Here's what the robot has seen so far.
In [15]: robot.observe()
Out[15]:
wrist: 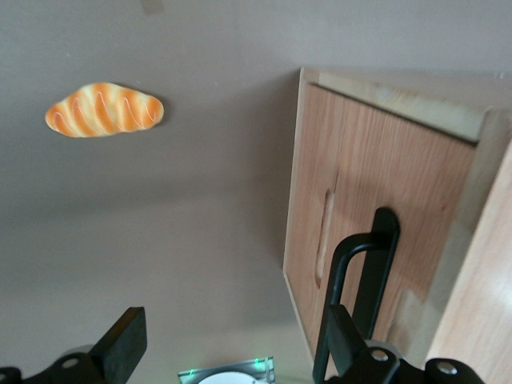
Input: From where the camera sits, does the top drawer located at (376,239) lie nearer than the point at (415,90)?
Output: Nope
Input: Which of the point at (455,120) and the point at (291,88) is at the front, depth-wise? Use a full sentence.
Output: Of the point at (455,120) and the point at (291,88), the one in front from the camera's view is the point at (455,120).
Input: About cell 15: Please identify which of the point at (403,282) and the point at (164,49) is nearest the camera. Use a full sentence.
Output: Depth-wise, of the point at (403,282) and the point at (164,49), the nearer is the point at (403,282).
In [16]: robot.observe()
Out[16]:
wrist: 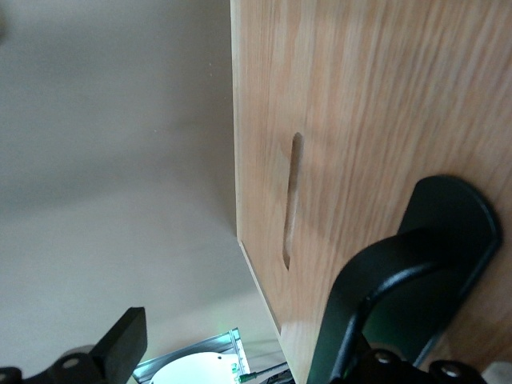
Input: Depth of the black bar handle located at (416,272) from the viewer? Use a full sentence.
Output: The range from the camera to the black bar handle located at (416,272) is 94 mm.
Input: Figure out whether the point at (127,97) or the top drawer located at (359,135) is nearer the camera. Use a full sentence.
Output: For the top drawer located at (359,135) versus the point at (127,97), closer to the camera is the top drawer located at (359,135).
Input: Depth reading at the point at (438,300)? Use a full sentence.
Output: From the look of it, the point at (438,300) is 108 mm from the camera.
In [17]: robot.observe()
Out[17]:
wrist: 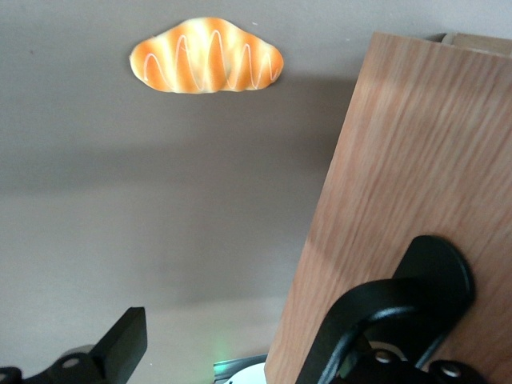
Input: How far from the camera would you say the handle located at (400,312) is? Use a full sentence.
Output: The handle located at (400,312) is at a depth of 113 mm.
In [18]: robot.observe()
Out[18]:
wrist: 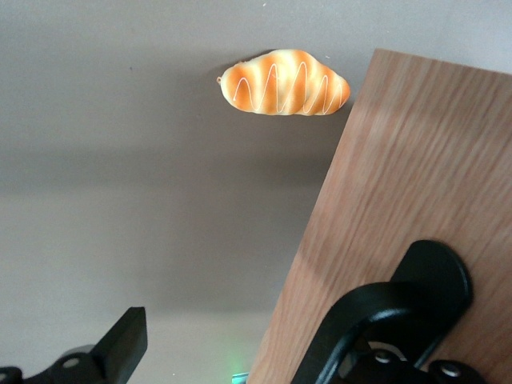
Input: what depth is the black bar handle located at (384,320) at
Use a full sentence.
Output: The black bar handle located at (384,320) appears at a camera distance of 112 mm.
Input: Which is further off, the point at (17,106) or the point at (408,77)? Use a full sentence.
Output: From the camera's viewpoint, the farther of the point at (17,106) and the point at (408,77) is the point at (17,106).
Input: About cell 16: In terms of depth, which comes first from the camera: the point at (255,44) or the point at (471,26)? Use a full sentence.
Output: Checking the point at (255,44) against the point at (471,26), the one with less depth is the point at (471,26).
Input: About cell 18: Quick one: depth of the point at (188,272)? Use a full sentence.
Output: From where the picture was taken, the point at (188,272) is about 428 mm away.
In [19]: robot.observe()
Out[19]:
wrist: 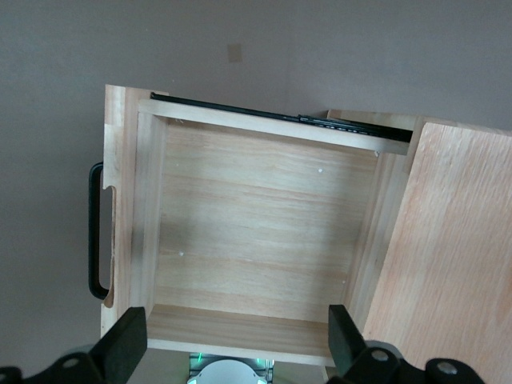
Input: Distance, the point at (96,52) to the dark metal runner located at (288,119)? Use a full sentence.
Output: The actual distance between the point at (96,52) and the dark metal runner located at (288,119) is close to 408 mm.
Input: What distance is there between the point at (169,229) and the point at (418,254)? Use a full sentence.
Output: The Euclidean distance from the point at (169,229) to the point at (418,254) measures 287 mm.
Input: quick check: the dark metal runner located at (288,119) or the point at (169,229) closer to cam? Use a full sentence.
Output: For the dark metal runner located at (288,119) versus the point at (169,229), closer to the camera is the dark metal runner located at (288,119).
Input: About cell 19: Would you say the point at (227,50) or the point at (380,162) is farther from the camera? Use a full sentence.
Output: Of the point at (227,50) and the point at (380,162), the one farther from the camera is the point at (227,50).
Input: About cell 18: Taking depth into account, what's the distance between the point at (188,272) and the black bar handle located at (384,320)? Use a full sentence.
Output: The distance from the point at (188,272) to the black bar handle located at (384,320) is 352 mm.
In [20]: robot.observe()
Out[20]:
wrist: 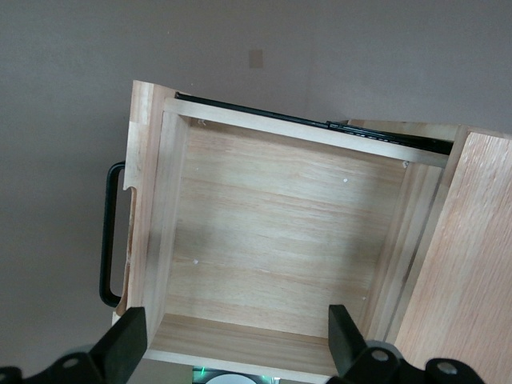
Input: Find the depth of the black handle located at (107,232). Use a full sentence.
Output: The distance between the lens and the black handle located at (107,232) is 326 mm.
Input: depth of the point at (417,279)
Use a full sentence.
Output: The point at (417,279) lies at roughly 274 mm from the camera.
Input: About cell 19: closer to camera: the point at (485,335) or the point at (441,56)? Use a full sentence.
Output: In the depth comparison of the point at (485,335) and the point at (441,56), the closer one is the point at (485,335).
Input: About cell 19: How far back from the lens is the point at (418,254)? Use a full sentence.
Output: From the look of it, the point at (418,254) is 293 mm from the camera.
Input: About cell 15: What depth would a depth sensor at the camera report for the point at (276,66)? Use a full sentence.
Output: The range from the camera to the point at (276,66) is 404 mm.
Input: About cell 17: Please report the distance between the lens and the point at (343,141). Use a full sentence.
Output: Seen from the camera, the point at (343,141) lies at a depth of 176 mm.
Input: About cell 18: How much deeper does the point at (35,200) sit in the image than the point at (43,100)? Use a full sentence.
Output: Depth-wise, the point at (35,200) exceeds the point at (43,100) by 46 mm.
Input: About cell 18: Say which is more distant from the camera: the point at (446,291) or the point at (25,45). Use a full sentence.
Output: For the point at (446,291) versus the point at (25,45), the deeper object is the point at (25,45).
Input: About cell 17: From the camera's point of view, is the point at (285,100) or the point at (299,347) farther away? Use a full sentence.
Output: Looking at the point at (299,347) and the point at (285,100), the one further back is the point at (285,100).
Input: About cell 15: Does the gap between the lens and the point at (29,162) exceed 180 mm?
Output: Yep
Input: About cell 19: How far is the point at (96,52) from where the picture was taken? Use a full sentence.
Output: The camera is separated from the point at (96,52) by 531 mm.
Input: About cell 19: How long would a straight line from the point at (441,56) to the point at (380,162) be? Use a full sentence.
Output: The estimated distance from the point at (380,162) to the point at (441,56) is 331 mm.
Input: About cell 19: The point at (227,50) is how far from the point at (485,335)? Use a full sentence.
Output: The distance of the point at (485,335) from the point at (227,50) is about 539 mm.
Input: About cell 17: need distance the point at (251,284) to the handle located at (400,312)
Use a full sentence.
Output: The 3D distance between the point at (251,284) and the handle located at (400,312) comes to 382 mm.
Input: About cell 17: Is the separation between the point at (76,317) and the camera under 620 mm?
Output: Yep
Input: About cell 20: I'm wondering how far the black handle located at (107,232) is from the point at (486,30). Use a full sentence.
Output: The segment joining the point at (486,30) and the black handle located at (107,232) has a length of 665 mm.
